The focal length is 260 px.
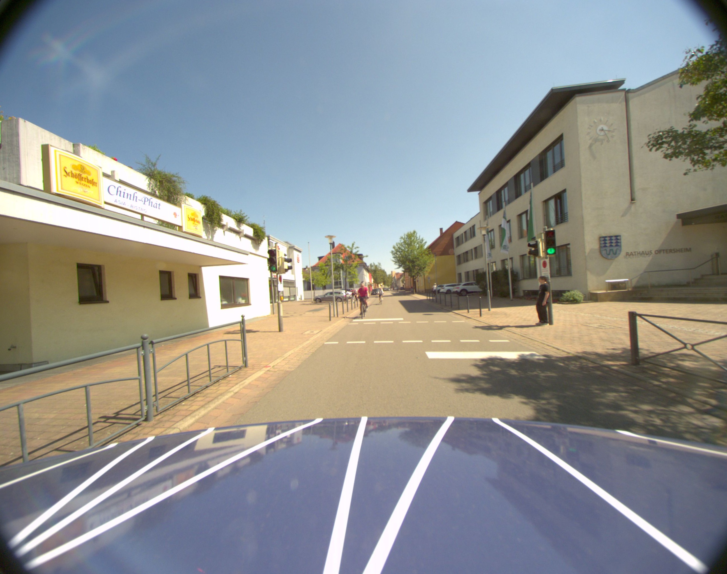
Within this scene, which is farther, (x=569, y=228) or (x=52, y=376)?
(x=569, y=228)

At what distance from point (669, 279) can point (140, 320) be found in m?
23.7

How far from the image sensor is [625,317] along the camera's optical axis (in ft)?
30.9

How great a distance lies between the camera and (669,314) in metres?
9.37

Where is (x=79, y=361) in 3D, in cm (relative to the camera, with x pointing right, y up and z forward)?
(-689, -173, 615)

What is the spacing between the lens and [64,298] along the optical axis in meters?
5.95

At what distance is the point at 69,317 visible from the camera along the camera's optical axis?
19.8 feet

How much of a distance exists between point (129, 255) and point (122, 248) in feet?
3.87

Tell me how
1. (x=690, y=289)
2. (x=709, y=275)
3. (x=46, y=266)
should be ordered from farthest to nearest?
1. (x=709, y=275)
2. (x=690, y=289)
3. (x=46, y=266)

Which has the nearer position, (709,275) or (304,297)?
(709,275)

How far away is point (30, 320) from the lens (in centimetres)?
534

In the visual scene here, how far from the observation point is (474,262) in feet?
126

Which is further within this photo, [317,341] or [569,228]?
[569,228]

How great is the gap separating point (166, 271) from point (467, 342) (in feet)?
33.3

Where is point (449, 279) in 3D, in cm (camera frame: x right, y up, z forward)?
(1610, 191, 4882)

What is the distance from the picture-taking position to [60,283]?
588 centimetres

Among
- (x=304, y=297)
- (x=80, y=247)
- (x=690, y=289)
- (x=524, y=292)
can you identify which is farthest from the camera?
(x=304, y=297)

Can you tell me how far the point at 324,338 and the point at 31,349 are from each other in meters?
6.54

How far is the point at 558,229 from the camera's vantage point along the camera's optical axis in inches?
624

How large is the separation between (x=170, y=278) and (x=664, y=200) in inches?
930

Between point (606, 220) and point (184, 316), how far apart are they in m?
20.7

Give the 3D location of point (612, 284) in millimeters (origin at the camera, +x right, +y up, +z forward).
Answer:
(12893, 282, 13269)

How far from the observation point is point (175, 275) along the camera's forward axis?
925 centimetres
